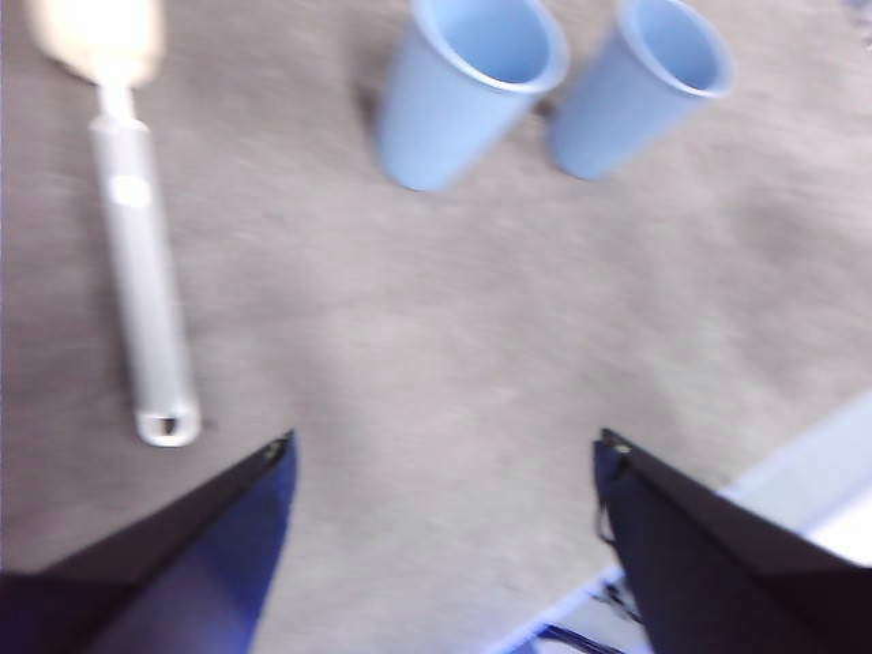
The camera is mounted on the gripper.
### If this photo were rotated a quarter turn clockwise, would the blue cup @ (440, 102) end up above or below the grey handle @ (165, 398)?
Below

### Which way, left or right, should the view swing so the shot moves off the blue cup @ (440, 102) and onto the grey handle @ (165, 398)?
Left

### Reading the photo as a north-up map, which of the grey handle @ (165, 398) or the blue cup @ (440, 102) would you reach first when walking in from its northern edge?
The blue cup

